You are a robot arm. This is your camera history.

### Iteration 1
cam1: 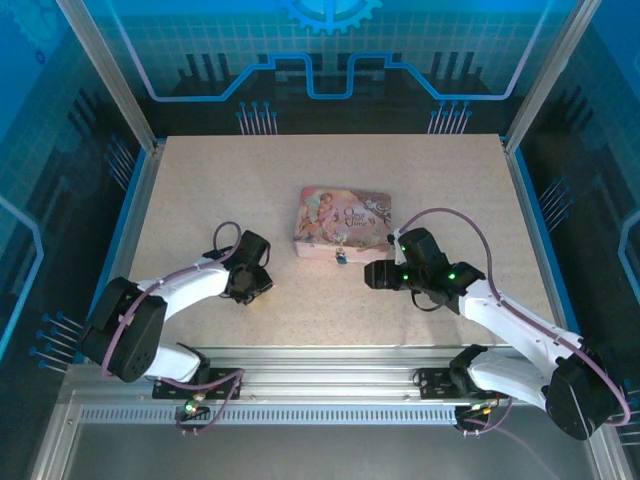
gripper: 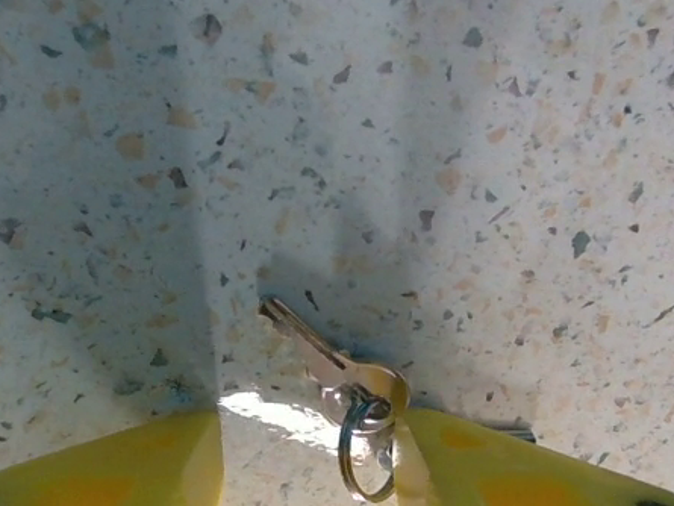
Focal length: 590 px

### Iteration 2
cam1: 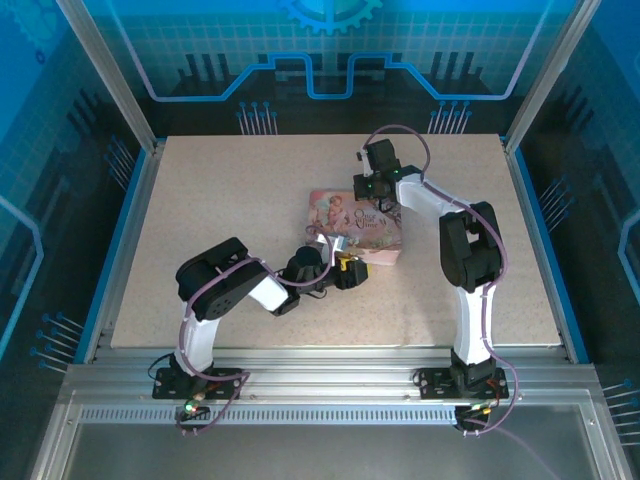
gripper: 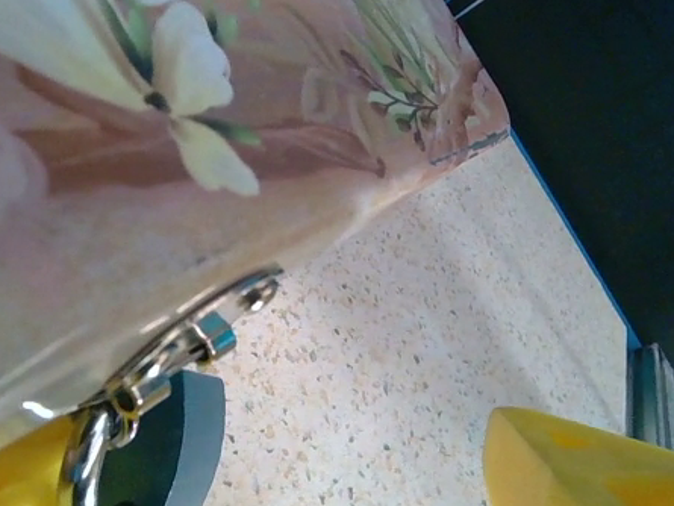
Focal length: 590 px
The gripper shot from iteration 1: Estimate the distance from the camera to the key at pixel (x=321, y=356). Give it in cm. I'd say 9.2 cm.
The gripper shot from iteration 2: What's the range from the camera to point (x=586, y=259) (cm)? 57.6 cm or so.
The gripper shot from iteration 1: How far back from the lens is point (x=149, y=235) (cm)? It's about 7.9 cm away.
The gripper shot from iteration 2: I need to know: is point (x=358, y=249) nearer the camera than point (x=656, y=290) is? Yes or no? yes
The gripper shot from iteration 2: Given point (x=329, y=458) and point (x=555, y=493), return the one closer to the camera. Point (x=555, y=493).
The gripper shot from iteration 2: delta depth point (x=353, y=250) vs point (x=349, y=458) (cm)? Point (x=353, y=250) is 5.3 cm farther back.
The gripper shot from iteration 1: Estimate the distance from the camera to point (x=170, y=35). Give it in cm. It's about 7.0 cm away.
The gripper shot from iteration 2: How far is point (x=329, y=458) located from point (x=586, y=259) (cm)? Estimated: 47.1 cm.
